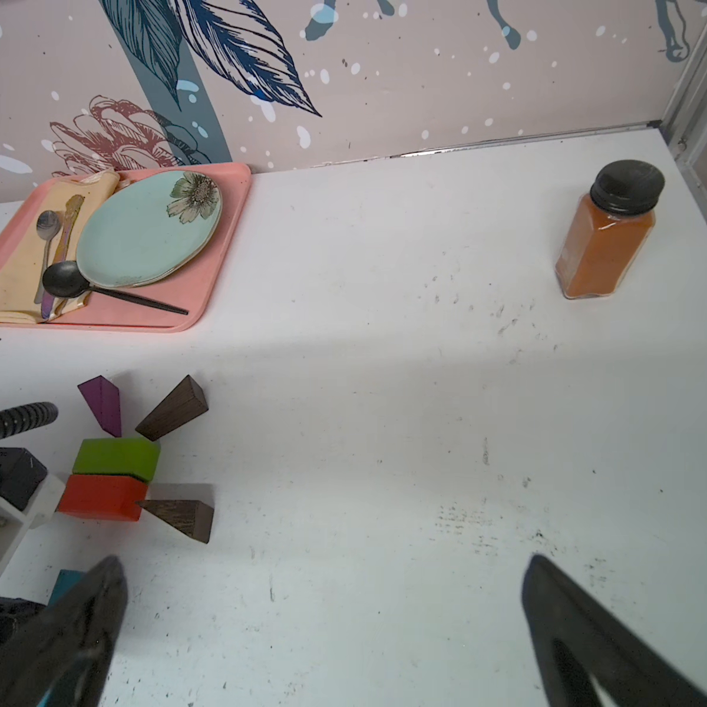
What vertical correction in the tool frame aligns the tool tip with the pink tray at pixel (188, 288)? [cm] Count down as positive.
+6.0
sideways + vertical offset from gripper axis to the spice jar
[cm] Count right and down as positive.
(+21.1, -3.6)
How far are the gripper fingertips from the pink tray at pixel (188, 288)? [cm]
42.3
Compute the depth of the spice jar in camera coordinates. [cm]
29.5
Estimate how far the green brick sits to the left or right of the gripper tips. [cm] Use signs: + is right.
-18.9
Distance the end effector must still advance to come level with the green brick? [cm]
20.5
